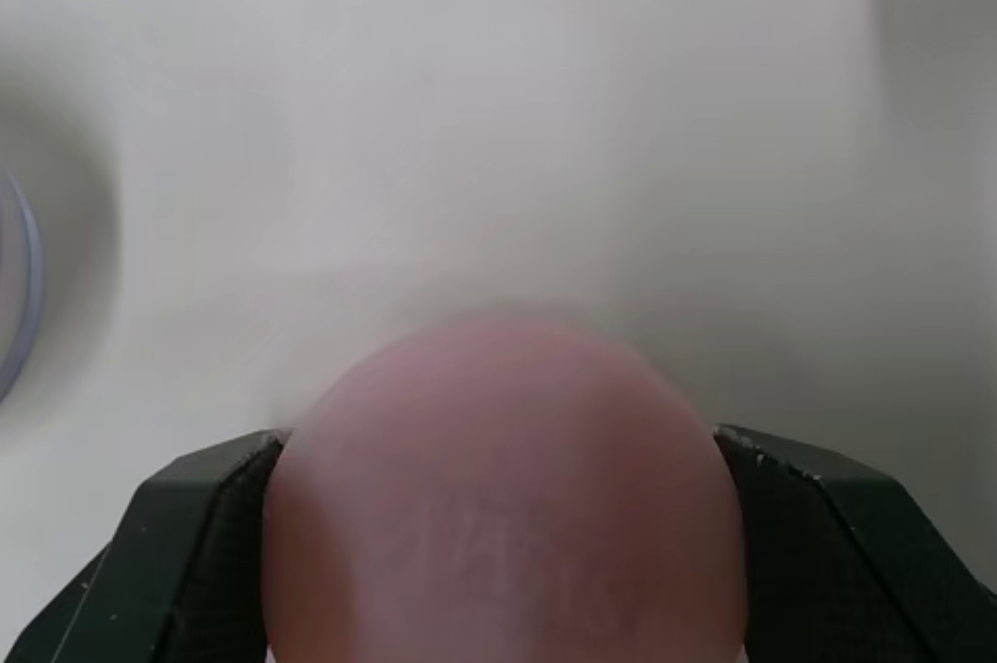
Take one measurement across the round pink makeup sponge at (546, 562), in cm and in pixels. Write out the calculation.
Physical size: about 4.7 cm
Edge pixels: (265, 562), (741, 562)
Size in pixels = 741 - 265 = 476 px
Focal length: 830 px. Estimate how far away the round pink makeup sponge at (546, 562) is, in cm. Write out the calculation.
Depth = focal length * physical size / size in pixels = 830 * 4.7 / 476 = 8.2 cm
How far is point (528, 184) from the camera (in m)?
0.11
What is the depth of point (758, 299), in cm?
10.9
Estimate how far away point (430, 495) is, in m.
0.08
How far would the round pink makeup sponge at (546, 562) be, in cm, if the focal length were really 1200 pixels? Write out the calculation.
Depth = focal length * physical size / size in pixels = 1200 * 4.7 / 476 = 11.8 cm
